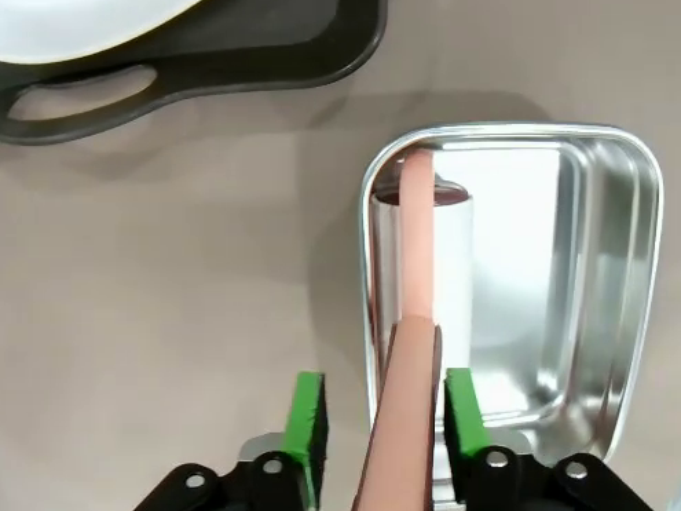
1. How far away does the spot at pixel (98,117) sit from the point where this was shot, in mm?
188 mm
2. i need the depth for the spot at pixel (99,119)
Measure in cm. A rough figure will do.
19 cm
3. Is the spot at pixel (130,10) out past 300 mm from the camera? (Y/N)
N
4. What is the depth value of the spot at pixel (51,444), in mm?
290 mm
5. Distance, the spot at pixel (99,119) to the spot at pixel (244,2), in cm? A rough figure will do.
8 cm
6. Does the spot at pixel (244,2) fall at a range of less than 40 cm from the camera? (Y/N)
Y
